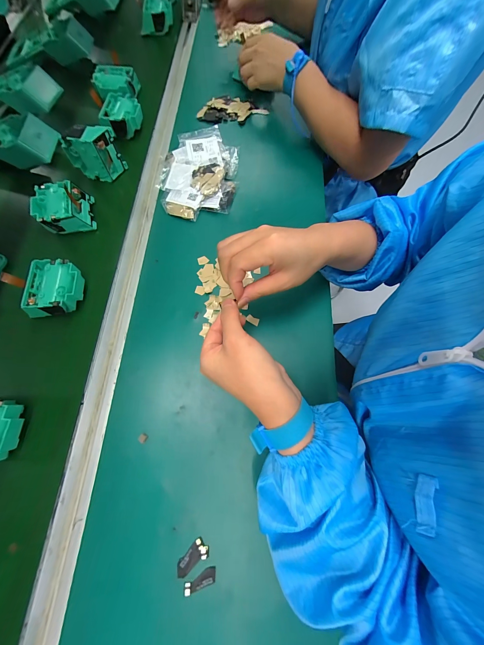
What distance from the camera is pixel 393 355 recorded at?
240 millimetres

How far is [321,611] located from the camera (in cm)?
19.8

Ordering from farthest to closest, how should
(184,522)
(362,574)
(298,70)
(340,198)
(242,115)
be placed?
(340,198) → (242,115) → (298,70) → (184,522) → (362,574)

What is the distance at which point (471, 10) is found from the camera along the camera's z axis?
0.263 meters

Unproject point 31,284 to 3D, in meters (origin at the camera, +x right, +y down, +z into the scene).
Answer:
(-0.295, -0.053, 0.338)

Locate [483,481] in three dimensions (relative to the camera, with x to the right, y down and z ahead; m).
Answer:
(0.158, 0.104, 0.158)

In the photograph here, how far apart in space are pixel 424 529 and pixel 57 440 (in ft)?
1.290

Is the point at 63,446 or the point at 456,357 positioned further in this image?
the point at 63,446

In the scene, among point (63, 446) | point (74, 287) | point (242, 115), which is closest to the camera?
point (63, 446)

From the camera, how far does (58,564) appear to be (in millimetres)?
266

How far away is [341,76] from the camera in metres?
0.397

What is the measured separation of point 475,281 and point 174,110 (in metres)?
0.651

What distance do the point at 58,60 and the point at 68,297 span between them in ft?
1.999

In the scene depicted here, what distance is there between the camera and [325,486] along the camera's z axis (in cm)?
19.8

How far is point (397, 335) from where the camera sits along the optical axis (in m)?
0.243

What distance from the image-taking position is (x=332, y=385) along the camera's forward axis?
1.303 ft

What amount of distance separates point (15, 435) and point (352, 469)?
37.9 centimetres

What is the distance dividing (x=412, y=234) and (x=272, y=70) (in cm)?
41.6

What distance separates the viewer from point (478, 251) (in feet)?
0.653

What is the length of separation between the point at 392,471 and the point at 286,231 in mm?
248

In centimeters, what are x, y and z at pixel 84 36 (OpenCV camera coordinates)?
(-34.1, -61.9, 52.3)

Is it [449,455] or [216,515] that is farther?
[216,515]

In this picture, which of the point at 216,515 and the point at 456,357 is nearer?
the point at 456,357
